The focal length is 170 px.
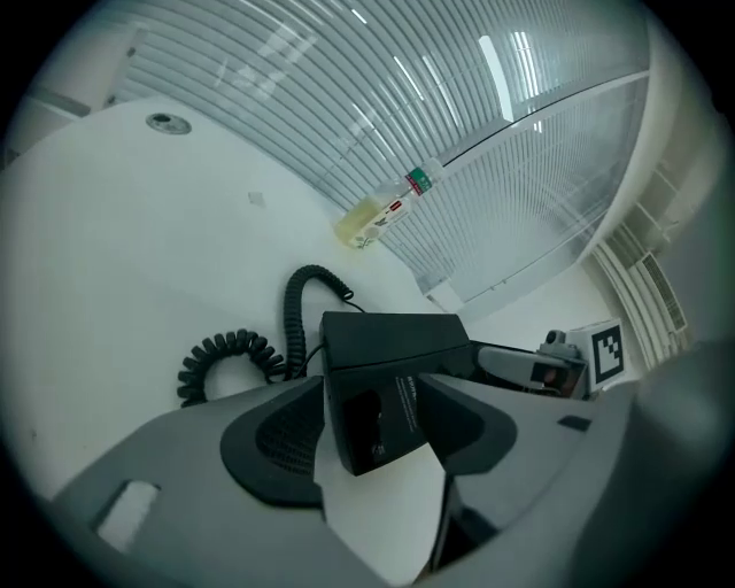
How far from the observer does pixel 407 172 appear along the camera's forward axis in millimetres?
374

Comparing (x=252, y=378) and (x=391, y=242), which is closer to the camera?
(x=252, y=378)

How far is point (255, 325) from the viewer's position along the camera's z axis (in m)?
0.110

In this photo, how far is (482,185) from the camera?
1.407 feet

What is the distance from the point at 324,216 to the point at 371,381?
281 mm

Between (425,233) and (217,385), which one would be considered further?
(425,233)

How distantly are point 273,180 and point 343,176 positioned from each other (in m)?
0.184

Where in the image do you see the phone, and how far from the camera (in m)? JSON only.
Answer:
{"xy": [392, 343], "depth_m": 0.152}

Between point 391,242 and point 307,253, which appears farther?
point 391,242

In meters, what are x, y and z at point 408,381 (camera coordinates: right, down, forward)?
(0.034, 0.075, 0.136)

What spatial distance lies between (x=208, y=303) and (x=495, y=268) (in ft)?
3.951

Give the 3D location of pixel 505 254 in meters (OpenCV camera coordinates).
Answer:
(0.759, -0.215, 0.802)

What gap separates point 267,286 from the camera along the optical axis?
13.4 cm

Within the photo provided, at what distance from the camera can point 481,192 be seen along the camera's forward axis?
451mm

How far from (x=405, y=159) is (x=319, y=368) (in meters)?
0.451

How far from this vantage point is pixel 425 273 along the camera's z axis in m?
0.777

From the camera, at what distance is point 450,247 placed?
0.658 meters

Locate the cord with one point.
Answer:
(229, 350)

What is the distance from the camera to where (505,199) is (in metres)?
0.485
